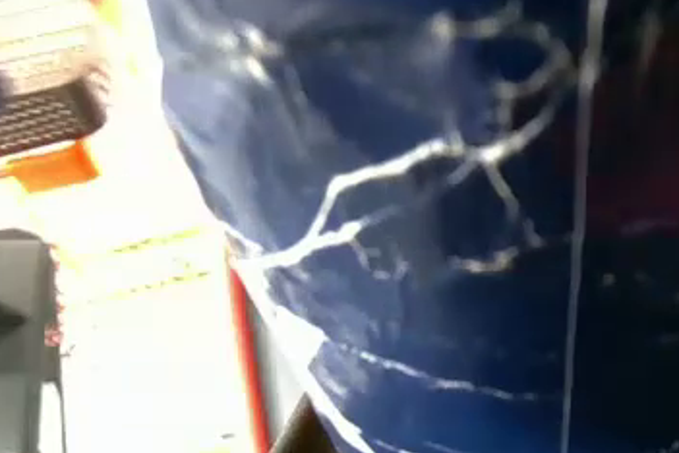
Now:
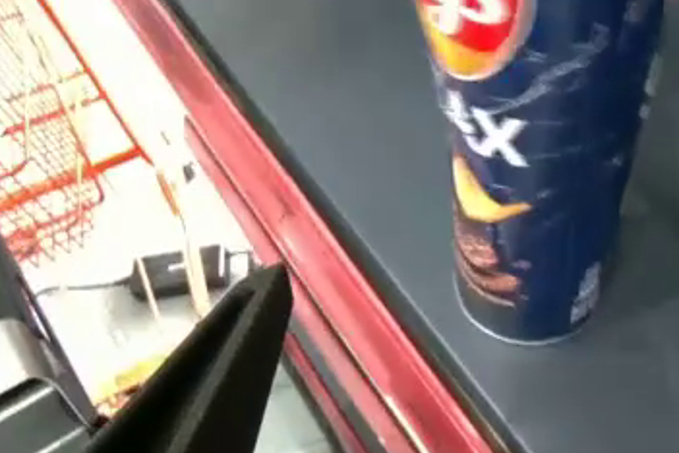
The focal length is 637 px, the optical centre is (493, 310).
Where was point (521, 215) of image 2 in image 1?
out of view
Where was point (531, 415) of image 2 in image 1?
out of view
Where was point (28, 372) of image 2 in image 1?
out of view
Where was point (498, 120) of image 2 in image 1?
out of view
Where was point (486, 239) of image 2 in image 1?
out of view
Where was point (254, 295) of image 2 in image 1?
on the gripper
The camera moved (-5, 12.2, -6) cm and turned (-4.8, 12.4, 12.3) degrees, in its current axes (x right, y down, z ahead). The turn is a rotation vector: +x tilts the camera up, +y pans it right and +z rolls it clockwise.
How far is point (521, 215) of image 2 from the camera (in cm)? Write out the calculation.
Same point in image 1: out of view, so can't triangulate
Estimated depth ≈ 20.0 cm
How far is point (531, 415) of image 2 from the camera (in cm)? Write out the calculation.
Same point in image 1: out of view, so can't triangulate
Estimated depth ≈ 25.6 cm
